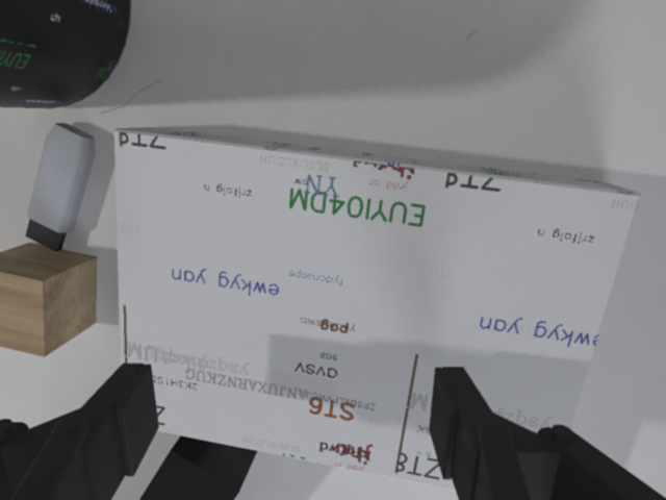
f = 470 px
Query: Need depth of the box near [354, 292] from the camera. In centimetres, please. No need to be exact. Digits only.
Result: 15
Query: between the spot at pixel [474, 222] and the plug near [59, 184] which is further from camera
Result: plug near [59, 184]
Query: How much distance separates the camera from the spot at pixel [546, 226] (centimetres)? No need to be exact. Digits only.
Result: 13
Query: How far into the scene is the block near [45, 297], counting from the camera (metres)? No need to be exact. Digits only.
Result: 0.16
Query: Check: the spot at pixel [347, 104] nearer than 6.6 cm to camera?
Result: nope
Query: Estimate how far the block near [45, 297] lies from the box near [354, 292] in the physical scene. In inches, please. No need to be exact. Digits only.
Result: 4
